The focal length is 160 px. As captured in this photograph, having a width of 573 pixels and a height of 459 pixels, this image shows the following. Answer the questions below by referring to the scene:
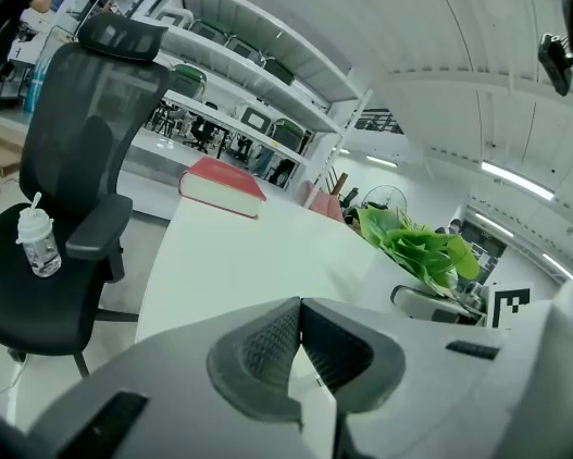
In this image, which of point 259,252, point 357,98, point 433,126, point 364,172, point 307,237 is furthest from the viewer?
point 364,172

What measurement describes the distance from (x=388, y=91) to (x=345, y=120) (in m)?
1.257

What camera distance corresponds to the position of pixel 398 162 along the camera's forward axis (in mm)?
3933

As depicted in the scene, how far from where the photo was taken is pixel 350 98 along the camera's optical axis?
50.21 inches

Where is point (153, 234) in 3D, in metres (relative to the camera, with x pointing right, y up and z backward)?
(-1.052, -0.053, -1.119)

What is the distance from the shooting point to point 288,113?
4.911ft

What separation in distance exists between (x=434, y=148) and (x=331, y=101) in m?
2.728

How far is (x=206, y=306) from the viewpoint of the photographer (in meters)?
0.129

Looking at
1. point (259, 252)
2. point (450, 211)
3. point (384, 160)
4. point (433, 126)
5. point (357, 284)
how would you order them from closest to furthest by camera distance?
1. point (259, 252)
2. point (357, 284)
3. point (433, 126)
4. point (450, 211)
5. point (384, 160)

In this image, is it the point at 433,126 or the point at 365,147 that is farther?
the point at 365,147

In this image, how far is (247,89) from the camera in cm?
127.6

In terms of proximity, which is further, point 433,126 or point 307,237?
point 433,126

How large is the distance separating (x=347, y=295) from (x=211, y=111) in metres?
1.248

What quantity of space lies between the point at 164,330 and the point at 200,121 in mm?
4126

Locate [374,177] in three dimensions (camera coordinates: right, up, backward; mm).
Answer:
(2743, 1599, -4541)

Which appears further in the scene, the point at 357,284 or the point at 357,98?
the point at 357,98

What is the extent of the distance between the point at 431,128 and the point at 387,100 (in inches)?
42.53

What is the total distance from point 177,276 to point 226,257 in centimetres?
6.8

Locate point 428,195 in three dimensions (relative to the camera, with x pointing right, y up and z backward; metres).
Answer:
(3.658, 0.837, -3.298)

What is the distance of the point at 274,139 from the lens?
4.104ft

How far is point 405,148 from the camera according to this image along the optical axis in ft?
10.836

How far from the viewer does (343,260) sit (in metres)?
0.384

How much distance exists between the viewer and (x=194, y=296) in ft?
0.430
